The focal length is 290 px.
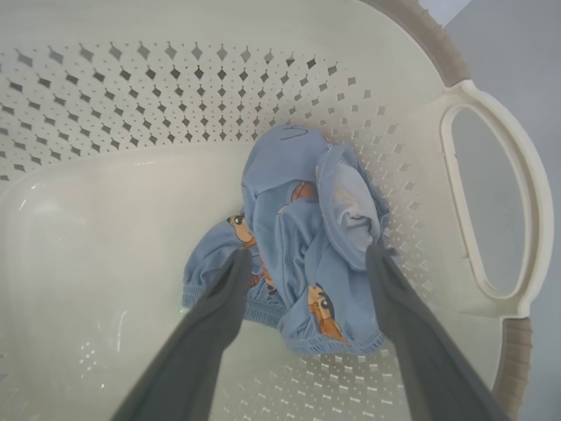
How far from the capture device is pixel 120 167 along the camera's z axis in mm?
218

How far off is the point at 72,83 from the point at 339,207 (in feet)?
0.448

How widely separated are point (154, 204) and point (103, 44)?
133mm

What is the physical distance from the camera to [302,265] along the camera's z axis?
0.141 metres

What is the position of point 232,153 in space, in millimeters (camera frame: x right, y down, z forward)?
(-37, -45, 231)

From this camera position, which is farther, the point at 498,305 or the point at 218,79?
the point at 218,79

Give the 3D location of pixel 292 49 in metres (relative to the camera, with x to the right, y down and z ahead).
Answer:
(0.006, -0.080, 0.140)

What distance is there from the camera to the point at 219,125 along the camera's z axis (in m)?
0.198

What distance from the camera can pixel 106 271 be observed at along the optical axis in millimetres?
227

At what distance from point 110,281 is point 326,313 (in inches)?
6.84

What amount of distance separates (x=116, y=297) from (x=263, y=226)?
0.147 metres

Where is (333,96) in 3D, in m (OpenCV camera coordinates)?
(0.030, -0.066, 0.161)

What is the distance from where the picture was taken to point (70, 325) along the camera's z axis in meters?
0.216

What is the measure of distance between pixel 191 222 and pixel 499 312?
21.4cm

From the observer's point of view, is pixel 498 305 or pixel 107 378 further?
pixel 107 378

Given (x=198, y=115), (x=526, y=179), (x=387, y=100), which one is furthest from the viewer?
(x=198, y=115)

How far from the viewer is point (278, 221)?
0.467ft

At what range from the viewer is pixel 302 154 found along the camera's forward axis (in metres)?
0.149

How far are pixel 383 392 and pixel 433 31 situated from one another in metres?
0.194

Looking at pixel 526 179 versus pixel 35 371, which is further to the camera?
pixel 35 371

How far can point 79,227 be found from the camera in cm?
22.6

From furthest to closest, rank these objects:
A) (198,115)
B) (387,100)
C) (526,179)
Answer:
(198,115) → (387,100) → (526,179)

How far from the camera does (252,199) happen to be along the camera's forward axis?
0.155 m
